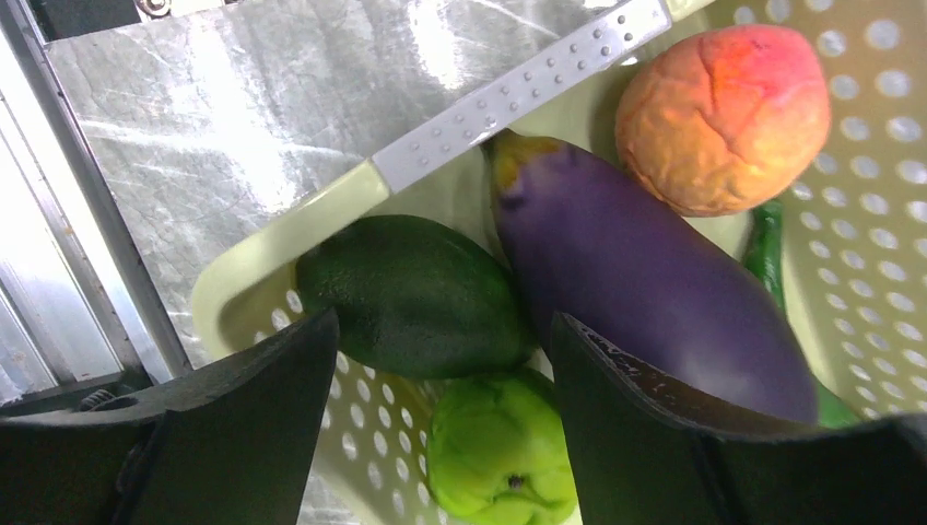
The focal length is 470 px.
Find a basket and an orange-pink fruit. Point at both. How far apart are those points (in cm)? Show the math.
Basket: at (854, 201), depth ~ 17.5 cm
Orange-pink fruit: at (723, 126), depth ~ 14.5 cm
Difference across the image ~ 6.9 cm
Depth difference = 17.5 - 14.5 = 3.0 cm
Straight-line distance = sqrt(difference across the image**2 + depth difference**2) = sqrt(6.9**2 + 3.0**2) = 7.5 cm
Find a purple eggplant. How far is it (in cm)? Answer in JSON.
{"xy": [612, 261], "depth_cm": 15.0}
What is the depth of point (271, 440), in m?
0.098
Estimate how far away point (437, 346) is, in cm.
16.0
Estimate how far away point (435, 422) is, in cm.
18.0
